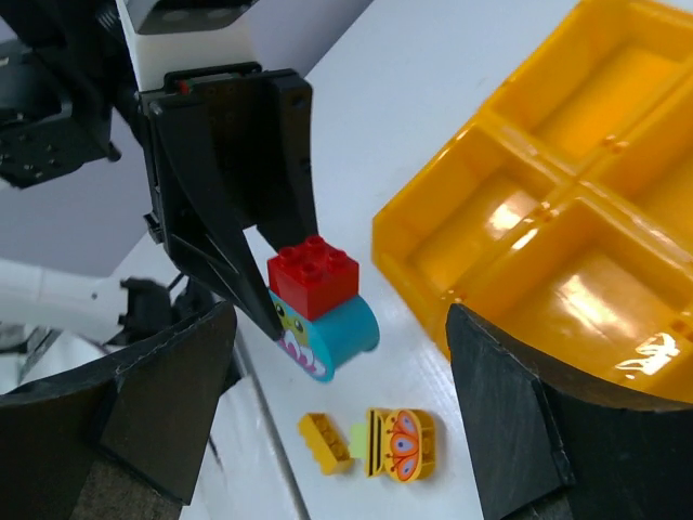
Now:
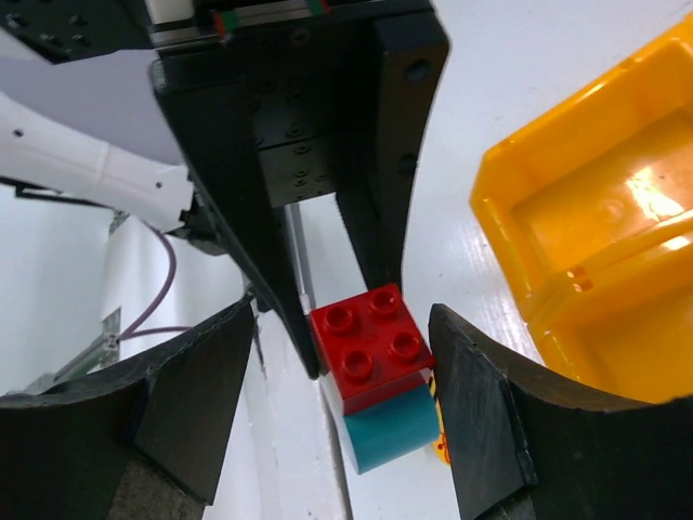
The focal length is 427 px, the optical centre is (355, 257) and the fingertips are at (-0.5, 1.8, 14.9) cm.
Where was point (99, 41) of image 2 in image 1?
[67, 161]
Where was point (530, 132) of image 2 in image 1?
[402, 197]
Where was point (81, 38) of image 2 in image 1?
[54, 161]
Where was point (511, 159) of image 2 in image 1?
[394, 220]
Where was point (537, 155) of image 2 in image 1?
[412, 214]
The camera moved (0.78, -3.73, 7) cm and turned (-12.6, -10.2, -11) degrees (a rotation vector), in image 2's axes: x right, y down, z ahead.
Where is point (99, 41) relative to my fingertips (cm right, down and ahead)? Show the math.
Match in image 1: (67, 161)
Lens distortion: small
With the camera's turn undone = (67, 161) rotated by (12.6, 10.2, 11) degrees = (179, 23)
Parallax in x = 179 - 99 = 80 px
Pixels from centre = 179 - 355 = -176 px
Depth = (focal length * move right - pixels from centre * move ahead) / parallax = (427 * 0.78 - (-176) * 7) / 80 = (333.06 - (-1232)) / 80 = 1565.06 / 80 = 19.6 cm
Right of the camera ≈ -12.0 cm
Down from the camera ≈ -10.1 cm
Offset = (right, down, depth) - fingertips = (-12.0, -10.1, 19.6) - (-0.5, 1.8, 14.9) = (-11.5, -11.9, 4.7) cm
Between the fingers? no
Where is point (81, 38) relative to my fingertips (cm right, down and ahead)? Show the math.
Match in image 1: (54, 161)
Lens distortion: small
With the camera's turn undone = (54, 161) rotated by (12.6, 10.2, 11) degrees = (167, 22)
Parallax in x = 167 - 81 = 86 px
Pixels from centre = 167 - 355 = -188 px
Depth = (focal length * move right - pixels from centre * move ahead) / parallax = (427 * 0.78 - (-188) * 7) / 86 = (333.06 - (-1316)) / 86 = 1649.06 / 86 = 19.2 cm
Right of the camera ≈ -12.5 cm
Down from the camera ≈ -10.0 cm
Offset = (right, down, depth) - fingertips = (-12.5, -10.0, 19.2) - (-0.5, 1.8, 14.9) = (-12.0, -11.8, 4.3) cm
Between the fingers? no
